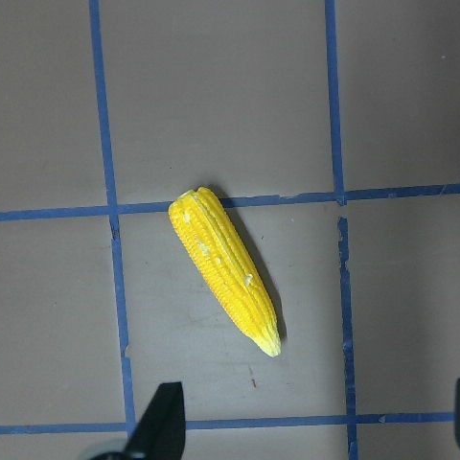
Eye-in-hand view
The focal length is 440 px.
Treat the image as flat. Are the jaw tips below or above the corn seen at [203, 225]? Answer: Below
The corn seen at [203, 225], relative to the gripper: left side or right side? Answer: left
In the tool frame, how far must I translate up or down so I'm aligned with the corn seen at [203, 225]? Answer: 3.4 cm up
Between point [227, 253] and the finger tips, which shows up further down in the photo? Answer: The finger tips
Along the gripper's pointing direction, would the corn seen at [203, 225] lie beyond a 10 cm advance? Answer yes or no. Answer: Yes
